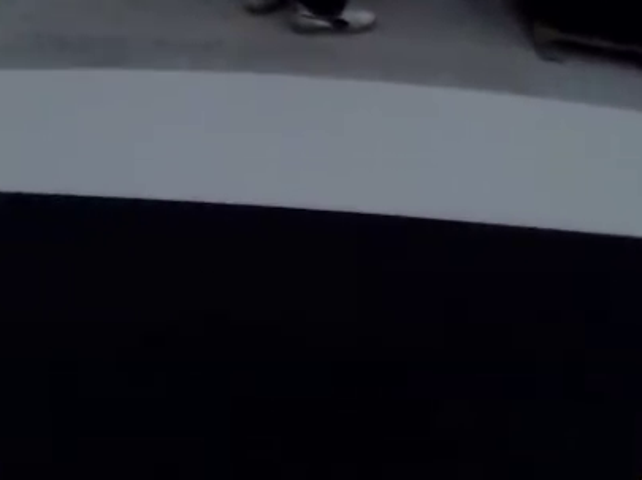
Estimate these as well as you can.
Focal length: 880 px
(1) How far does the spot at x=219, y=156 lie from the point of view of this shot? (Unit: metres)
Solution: 0.73
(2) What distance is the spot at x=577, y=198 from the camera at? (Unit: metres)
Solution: 0.74
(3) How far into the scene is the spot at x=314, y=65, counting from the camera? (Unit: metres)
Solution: 2.65
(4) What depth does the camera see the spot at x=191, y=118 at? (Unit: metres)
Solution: 0.78
